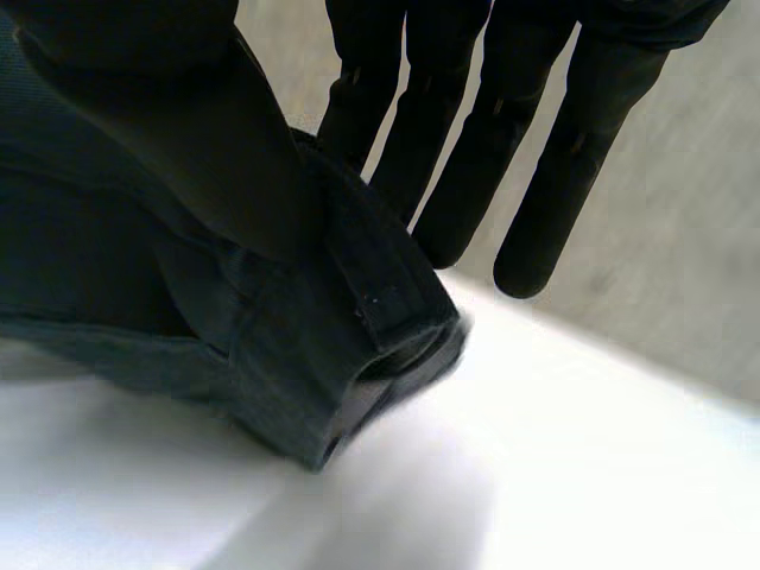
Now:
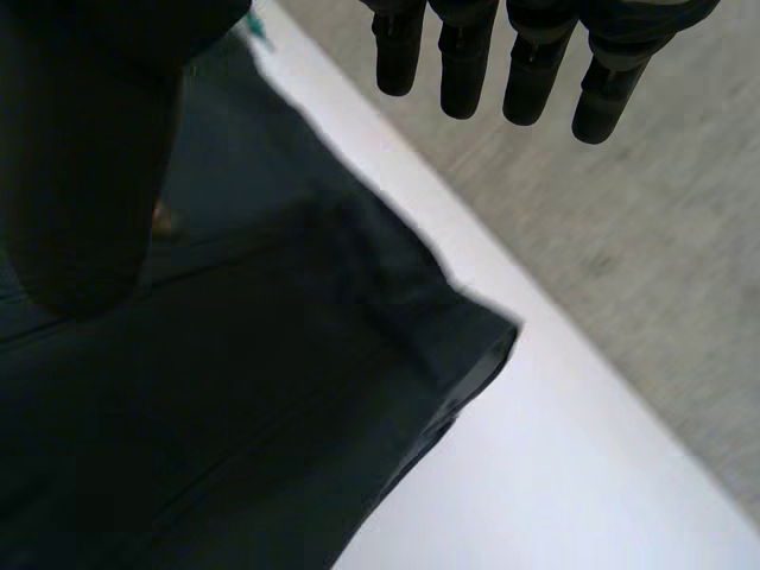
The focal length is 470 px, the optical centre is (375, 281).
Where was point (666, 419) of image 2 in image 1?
[721, 390]
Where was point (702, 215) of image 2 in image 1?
[660, 213]
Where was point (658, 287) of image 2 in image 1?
[656, 283]
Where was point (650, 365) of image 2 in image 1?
[682, 349]
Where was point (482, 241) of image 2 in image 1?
[494, 303]
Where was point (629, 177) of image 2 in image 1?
[589, 206]
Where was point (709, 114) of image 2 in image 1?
[625, 138]
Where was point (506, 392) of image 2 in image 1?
[577, 425]
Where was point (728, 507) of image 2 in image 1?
out of view
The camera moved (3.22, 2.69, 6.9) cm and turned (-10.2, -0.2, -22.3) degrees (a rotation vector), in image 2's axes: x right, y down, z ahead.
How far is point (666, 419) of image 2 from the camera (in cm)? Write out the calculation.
Same point in image 1: (721, 390)
Lens distortion: small
Without the rotation = (721, 390) rotated by (10.2, 0.2, 22.3) degrees = (658, 423)
Shift in x = 658 − 666 = -8 px, too small to triangulate
Depth ≈ 52.6 cm
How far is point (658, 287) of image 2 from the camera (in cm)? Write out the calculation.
Same point in image 1: (656, 283)
Lens distortion: small
Without the rotation = (656, 283) rotated by (10.2, 0.2, 22.3) degrees = (651, 308)
Shift in y = 308 − 287 = 21 px
Pixels from centre = 308 − 281 = 27 px
Depth = (focal length × move down − pixels from centre × move ahead) / shift = (470 × 2.69 − 27 × 6.9) / 21 = (1264.3 − 186.3) / 21 = 1078 / 21 = 51.3 cm
